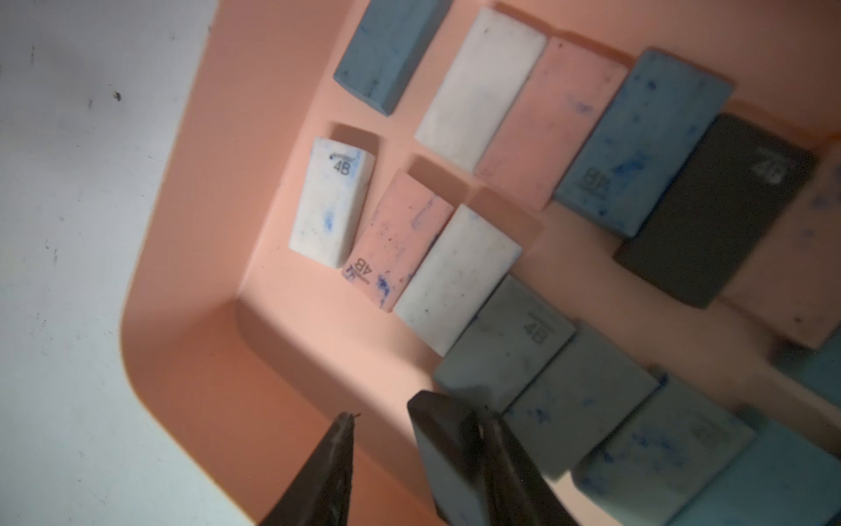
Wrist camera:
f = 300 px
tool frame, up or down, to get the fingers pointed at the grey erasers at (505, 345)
Up
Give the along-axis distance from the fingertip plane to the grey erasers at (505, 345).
12 millimeters
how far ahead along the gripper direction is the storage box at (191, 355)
31 millimeters
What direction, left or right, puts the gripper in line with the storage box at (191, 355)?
Left
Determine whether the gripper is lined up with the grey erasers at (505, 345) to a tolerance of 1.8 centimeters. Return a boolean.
False
